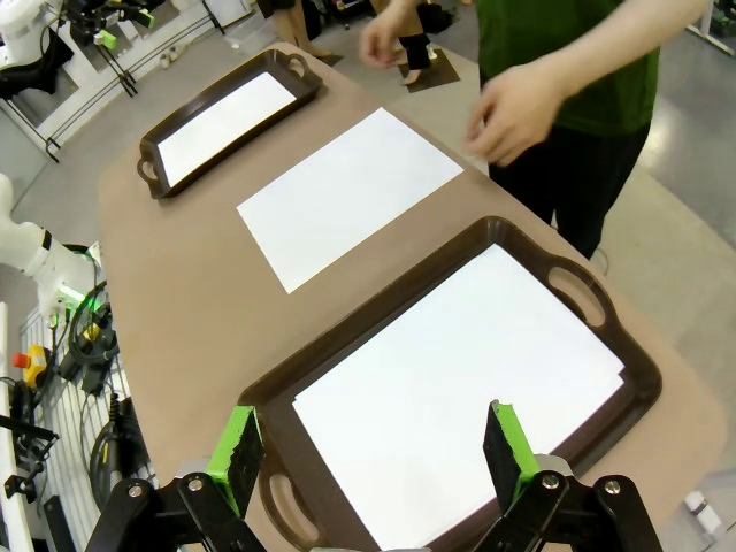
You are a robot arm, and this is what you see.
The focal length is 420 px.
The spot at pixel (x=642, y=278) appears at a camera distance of 4 feet.
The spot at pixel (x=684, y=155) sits 5 feet from the camera.
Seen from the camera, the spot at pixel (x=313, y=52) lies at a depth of 8 feet.
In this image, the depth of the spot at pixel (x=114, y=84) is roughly 12 feet.
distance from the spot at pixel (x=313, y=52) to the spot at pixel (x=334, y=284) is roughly 8 feet
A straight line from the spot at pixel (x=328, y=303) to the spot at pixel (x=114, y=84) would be 15 feet long.
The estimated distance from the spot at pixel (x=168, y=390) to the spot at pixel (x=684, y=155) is 7 feet.
